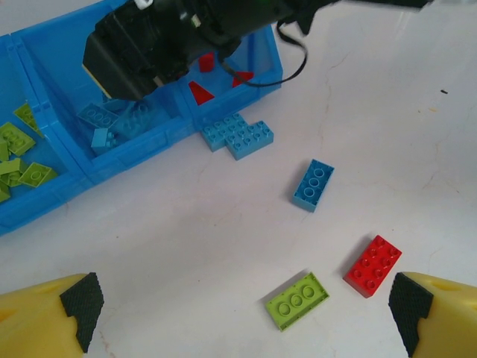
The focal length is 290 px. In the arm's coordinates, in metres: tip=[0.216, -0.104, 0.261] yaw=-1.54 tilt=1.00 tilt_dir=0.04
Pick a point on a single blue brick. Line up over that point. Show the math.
Single blue brick: at (312, 184)
Where the gripper would land: (250, 336)
Gap right in the picture ~ 0.085 m
Gap up in the picture ~ 0.172 m
Picture right, in the arm's axes = (cos(yaw), sin(yaw)) = (cos(-1.54), sin(-1.54)) = (0.031, -1.000)
Picture up, in the arm's axes = (-sin(yaw), cos(yaw)) = (1.000, 0.031)
Move = gap right * picture right + gap up * picture up = 0.085 * (0.031, -1.000) + 0.172 * (1.000, 0.031) = (0.175, -0.080) m
New position = tip + move = (0.216, -0.104) + (0.175, -0.080) = (0.391, -0.184) m
Length of the move = sqrt(0.175**2 + (-0.080)**2) = 0.192 m
Already lined up (within 0.02 m)? 0.192 >= 0.02, so no
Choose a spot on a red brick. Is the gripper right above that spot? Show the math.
Red brick: at (373, 265)
Where the gripper would land: (250, 336)
Gap right in the picture ~ 0.137 m
Gap up in the picture ~ 0.066 m
Picture right, in the arm's axes = (cos(yaw), sin(yaw)) = (cos(-1.54), sin(-1.54)) = (0.031, -1.000)
Picture up, in the arm's axes = (-sin(yaw), cos(yaw)) = (1.000, 0.031)
Move = gap right * picture right + gap up * picture up = 0.137 * (0.031, -1.000) + 0.066 * (1.000, 0.031) = (0.070, -0.135) m
New position = tip + move = (0.216, -0.104) + (0.070, -0.135) = (0.286, -0.239) m
Length of the move = sqrt(0.070**2 + (-0.135)**2) = 0.152 m
Lined up (within 0.02 m)? 0.152 >= 0.02, so no
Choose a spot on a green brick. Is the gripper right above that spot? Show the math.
Green brick: at (298, 300)
Where the gripper would land: (250, 336)
Gap right in the picture ~ 0.053 m
Gap up in the picture ~ 0.033 m
Picture right, in the arm's axes = (cos(yaw), sin(yaw)) = (cos(-1.54), sin(-1.54)) = (0.031, -1.000)
Picture up, in the arm's axes = (-sin(yaw), cos(yaw)) = (1.000, 0.031)
Move = gap right * picture right + gap up * picture up = 0.053 * (0.031, -1.000) + 0.033 * (1.000, 0.031) = (0.035, -0.052) m
New position = tip + move = (0.216, -0.104) + (0.035, -0.052) = (0.251, -0.156) m
Length of the move = sqrt(0.035**2 + (-0.052)**2) = 0.063 m
Lined up (within 0.02 m)? 0.063 >= 0.02, so no
